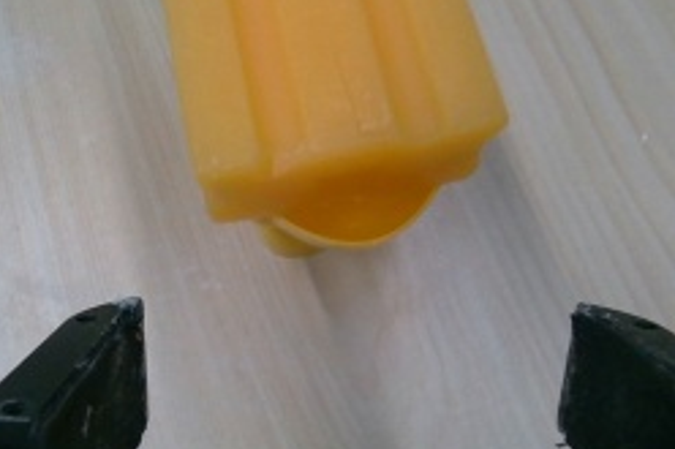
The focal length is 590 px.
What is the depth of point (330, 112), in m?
0.13
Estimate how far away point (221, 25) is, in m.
0.14
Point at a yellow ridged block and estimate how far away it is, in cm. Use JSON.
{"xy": [341, 104], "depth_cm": 13.0}
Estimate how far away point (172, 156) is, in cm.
22.3
